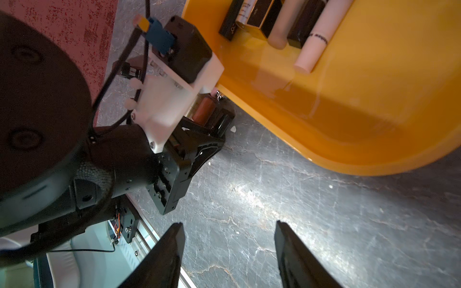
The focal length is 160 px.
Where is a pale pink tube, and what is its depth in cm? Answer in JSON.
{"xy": [322, 31], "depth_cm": 14.6}
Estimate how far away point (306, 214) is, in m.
0.169
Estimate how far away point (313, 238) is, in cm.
16.5
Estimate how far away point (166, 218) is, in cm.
30.4
